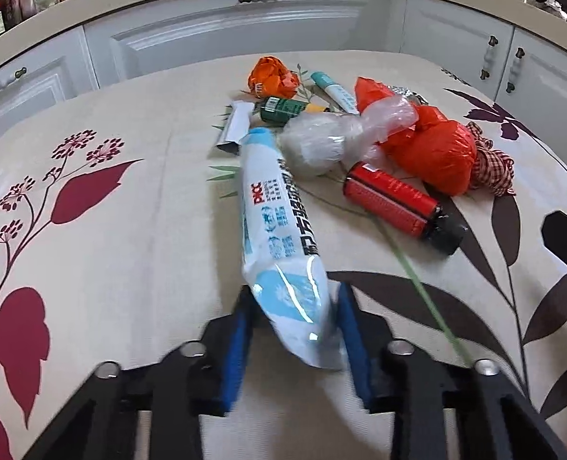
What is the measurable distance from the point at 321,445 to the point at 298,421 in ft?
0.044

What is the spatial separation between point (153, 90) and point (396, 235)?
329mm

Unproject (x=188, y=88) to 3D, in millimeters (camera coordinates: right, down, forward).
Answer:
(-112, -165, 303)

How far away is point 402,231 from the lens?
153 mm

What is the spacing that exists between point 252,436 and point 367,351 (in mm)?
57

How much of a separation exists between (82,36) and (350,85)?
52.6 centimetres

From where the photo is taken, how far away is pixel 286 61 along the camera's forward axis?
0.354 m

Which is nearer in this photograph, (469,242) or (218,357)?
(218,357)

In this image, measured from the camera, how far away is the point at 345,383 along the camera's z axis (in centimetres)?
10.3

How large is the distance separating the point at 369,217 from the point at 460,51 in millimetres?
704

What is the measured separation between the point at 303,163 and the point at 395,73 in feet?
0.899

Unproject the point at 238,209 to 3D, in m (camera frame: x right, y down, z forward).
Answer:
(-0.026, -0.012, 0.167)

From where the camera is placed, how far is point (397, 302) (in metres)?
0.126

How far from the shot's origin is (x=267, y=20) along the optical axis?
1.829 feet

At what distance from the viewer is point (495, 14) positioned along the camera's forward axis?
38.5cm

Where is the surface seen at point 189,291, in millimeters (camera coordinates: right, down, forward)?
(-45, 29, 133)

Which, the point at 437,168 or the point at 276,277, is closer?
the point at 276,277

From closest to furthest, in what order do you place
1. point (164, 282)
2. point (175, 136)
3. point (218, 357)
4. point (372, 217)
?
point (218, 357) → point (164, 282) → point (372, 217) → point (175, 136)

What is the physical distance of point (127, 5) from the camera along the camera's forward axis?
1.266 feet

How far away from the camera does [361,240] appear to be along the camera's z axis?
0.150 metres

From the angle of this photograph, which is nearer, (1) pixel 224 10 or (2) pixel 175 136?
(2) pixel 175 136

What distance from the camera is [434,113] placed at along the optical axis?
6.33 inches

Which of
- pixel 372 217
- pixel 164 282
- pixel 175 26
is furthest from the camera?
pixel 175 26
